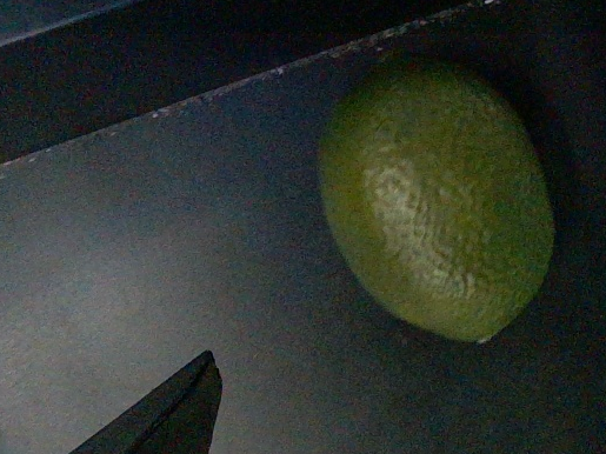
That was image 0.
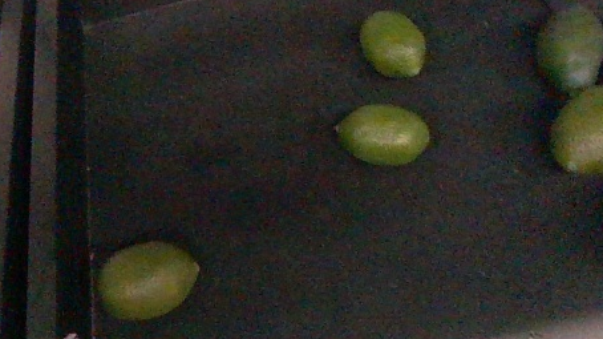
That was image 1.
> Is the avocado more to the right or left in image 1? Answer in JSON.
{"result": "left"}
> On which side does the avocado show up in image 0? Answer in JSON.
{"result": "right"}
